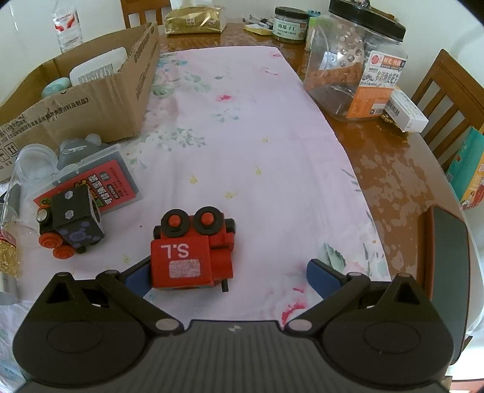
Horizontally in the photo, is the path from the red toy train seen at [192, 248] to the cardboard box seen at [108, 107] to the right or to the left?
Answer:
left
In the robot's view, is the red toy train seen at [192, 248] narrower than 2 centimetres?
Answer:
no
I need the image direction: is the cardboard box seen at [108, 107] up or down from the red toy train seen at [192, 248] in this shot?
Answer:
up
